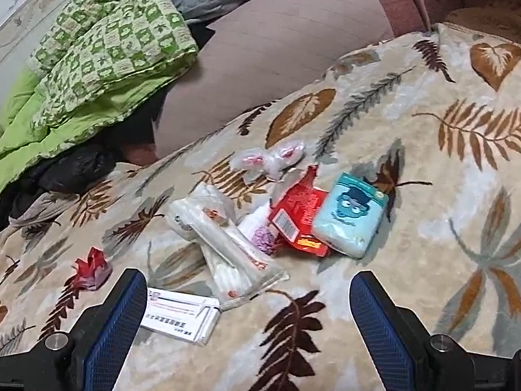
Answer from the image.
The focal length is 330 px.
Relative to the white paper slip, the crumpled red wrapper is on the left in the image.
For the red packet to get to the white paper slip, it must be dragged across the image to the left.
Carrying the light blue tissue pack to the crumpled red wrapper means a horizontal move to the left in the frame.
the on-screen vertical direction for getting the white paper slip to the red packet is up
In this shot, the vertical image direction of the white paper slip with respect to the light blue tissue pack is down.
